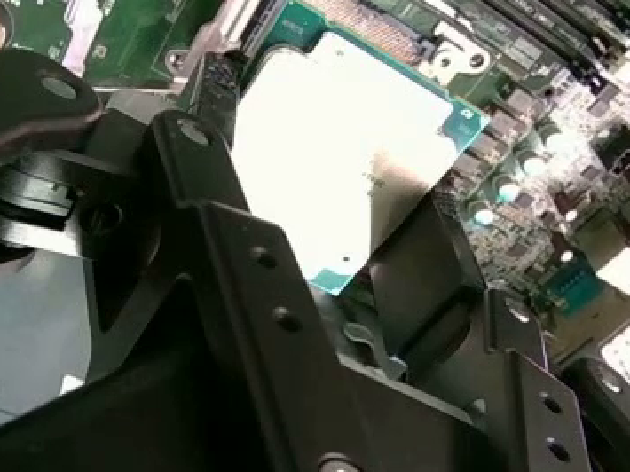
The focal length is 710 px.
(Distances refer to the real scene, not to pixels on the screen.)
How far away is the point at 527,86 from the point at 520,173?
0.123 ft

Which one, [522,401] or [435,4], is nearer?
[522,401]

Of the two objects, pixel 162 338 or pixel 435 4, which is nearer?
pixel 162 338

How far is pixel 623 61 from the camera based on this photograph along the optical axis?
0.838 feet

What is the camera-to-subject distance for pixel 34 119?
9.9 cm

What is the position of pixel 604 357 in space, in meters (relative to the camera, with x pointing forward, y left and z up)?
(0.311, -0.126, -0.054)

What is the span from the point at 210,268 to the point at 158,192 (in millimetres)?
24

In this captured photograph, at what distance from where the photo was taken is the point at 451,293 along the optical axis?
0.147 metres

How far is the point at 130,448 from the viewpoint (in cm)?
6.8

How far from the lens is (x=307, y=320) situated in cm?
8.8

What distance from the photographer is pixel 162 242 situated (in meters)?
0.102

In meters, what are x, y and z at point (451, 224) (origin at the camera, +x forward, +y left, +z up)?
(0.168, -0.032, 0.002)

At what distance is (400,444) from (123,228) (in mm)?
58

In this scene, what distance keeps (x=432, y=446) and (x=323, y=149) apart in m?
0.092

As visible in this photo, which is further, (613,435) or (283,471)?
(613,435)

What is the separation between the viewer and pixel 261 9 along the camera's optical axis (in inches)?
9.89

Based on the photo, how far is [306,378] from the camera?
0.256ft

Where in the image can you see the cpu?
(346, 141)
